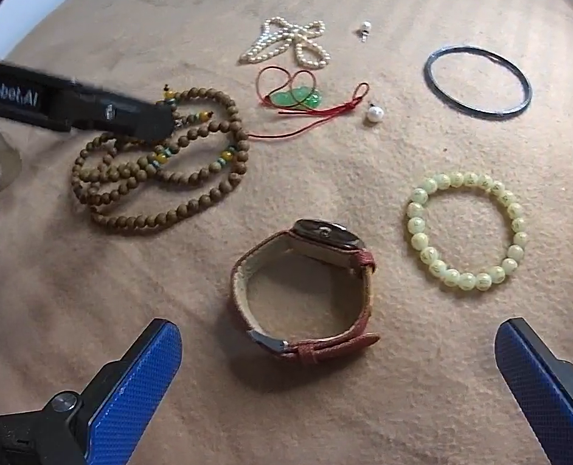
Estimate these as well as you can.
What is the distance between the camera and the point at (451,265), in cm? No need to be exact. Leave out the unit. 15
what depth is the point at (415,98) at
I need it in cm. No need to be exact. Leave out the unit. 20
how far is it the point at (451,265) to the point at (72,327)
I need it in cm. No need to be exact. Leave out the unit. 20
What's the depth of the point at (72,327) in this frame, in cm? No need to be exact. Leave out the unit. 18
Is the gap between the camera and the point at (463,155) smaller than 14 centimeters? No.
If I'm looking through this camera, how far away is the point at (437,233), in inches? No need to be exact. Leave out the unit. 6
